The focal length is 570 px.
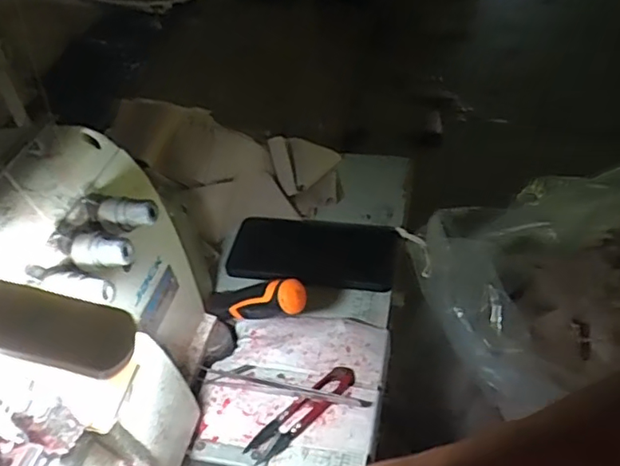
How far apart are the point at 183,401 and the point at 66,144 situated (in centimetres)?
19.6

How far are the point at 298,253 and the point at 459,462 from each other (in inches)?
14.54

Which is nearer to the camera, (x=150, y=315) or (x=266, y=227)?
(x=150, y=315)

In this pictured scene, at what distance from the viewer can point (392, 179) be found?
644 millimetres

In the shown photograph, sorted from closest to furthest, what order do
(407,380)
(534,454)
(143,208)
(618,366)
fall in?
(534,454) < (143,208) < (618,366) < (407,380)

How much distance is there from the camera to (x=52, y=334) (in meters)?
0.24

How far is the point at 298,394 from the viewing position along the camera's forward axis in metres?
0.46

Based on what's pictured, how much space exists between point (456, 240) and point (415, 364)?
149 millimetres

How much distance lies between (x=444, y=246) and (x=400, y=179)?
0.343ft

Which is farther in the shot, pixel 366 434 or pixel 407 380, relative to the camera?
pixel 407 380

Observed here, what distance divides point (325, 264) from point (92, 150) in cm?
31.9

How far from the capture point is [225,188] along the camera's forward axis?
595mm

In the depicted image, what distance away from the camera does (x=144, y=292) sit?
1.352 feet

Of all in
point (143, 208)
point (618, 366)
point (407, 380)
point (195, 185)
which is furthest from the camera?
point (407, 380)

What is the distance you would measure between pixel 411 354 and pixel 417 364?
13 mm

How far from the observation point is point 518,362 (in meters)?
0.44

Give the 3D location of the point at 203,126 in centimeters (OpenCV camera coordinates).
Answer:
(-10.9, -10.9, 59.4)

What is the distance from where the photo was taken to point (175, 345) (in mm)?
464

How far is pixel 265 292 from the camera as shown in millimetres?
472

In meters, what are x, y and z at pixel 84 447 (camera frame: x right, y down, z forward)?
(-0.136, 0.129, 0.343)

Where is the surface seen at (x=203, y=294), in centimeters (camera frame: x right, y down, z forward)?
(-9.8, 5.6, 53.0)

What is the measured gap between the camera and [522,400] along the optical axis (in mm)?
455
